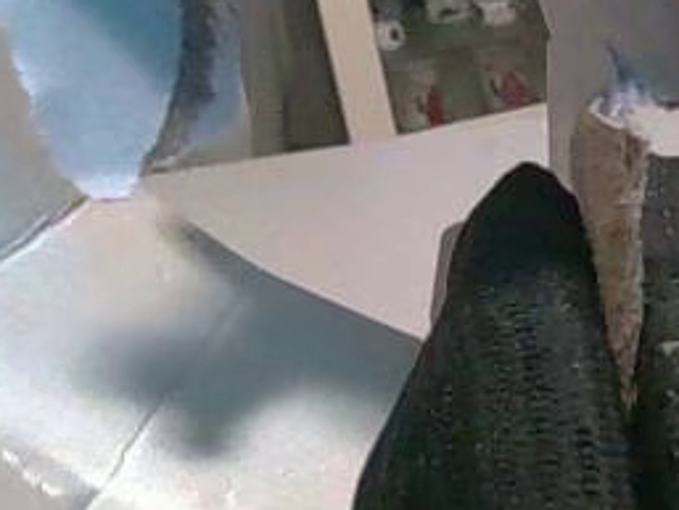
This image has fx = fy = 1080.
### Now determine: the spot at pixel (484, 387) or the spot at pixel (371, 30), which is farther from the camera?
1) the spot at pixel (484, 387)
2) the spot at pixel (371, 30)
2)

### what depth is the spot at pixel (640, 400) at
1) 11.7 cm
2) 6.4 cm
2)

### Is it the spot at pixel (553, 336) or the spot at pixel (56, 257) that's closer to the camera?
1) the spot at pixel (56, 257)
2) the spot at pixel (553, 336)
2)

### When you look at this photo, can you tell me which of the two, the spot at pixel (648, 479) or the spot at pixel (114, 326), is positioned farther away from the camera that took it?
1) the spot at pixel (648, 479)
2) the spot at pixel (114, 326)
2)

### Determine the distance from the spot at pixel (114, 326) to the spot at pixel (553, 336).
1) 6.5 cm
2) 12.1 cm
1)

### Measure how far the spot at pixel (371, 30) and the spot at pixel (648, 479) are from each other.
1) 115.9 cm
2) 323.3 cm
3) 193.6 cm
1)

